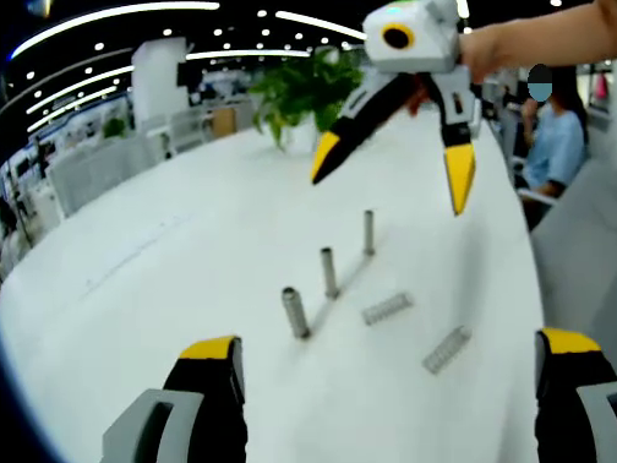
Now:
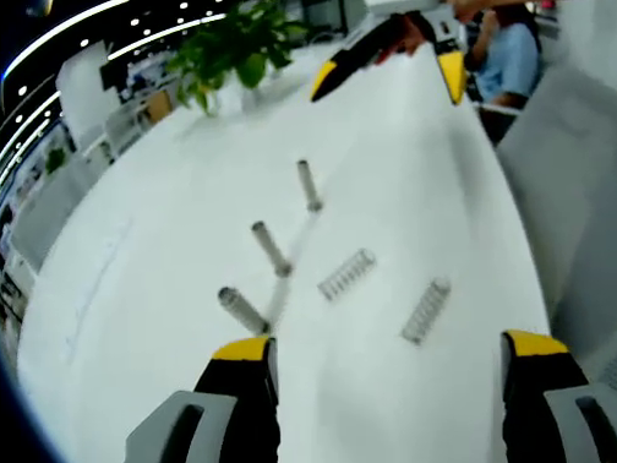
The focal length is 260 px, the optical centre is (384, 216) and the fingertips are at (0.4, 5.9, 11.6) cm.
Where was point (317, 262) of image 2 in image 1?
[363, 294]
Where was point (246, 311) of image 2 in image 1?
[298, 316]
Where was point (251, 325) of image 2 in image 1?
[297, 328]
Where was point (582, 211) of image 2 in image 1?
[596, 298]
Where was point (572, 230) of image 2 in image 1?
[584, 315]
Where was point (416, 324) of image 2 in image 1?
[436, 358]
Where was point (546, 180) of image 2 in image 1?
[567, 264]
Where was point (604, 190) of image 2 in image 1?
[615, 274]
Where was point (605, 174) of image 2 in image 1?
out of view
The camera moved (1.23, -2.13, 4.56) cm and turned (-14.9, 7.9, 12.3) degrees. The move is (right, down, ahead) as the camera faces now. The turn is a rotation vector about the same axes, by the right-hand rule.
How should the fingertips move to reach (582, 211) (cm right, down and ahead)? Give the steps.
Match in image 1: (596, 298)
Lens distortion: too large to triangulate
Estimated depth ≈ 20.0 cm
Right of the camera ≈ 19.2 cm
Down from the camera ≈ -0.5 cm
From the fingertips = (right, down, depth) - fingertips = (19.2, -0.5, 20.0) - (0.4, 5.9, 11.6) = (18.8, -6.4, 8.4) cm
Between the fingers? no
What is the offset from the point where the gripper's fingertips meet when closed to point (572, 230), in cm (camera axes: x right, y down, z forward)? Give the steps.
Match in image 1: (584, 315)
Lens distortion: too large to triangulate
Estimated depth ≈ 20.4 cm
Right of the camera ≈ 18.2 cm
Down from the camera ≈ 1.4 cm
From the fingertips = (right, down, depth) - fingertips = (18.2, 1.4, 20.4) - (0.4, 5.9, 11.6) = (17.8, -4.5, 8.8) cm
Between the fingers? no
